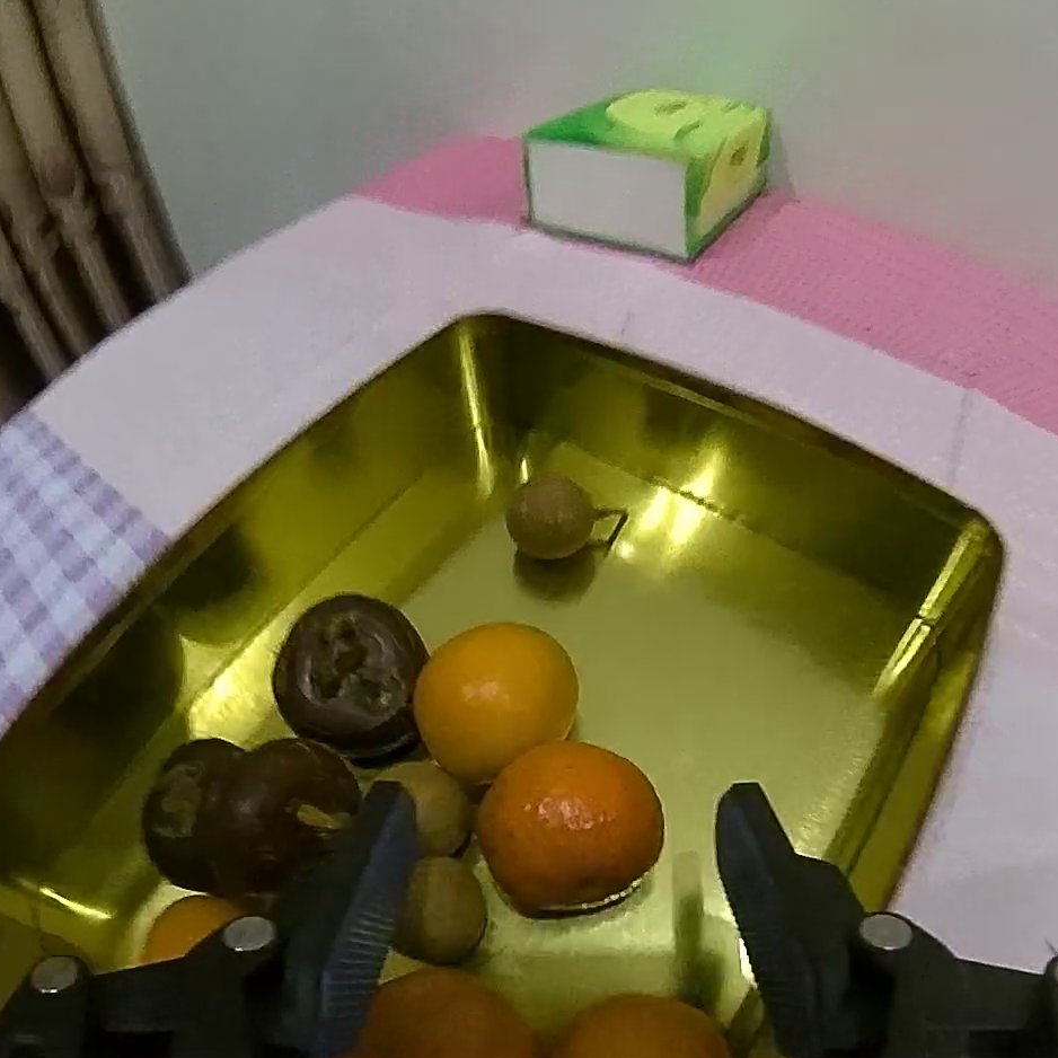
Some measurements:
Operator: To grasp the mandarin at (571, 819), what opening width is needed in m?
Robot: 0.04 m
Operator: How far does the camera sit from the mandarin at (571, 819) in m?
Robot: 0.13 m
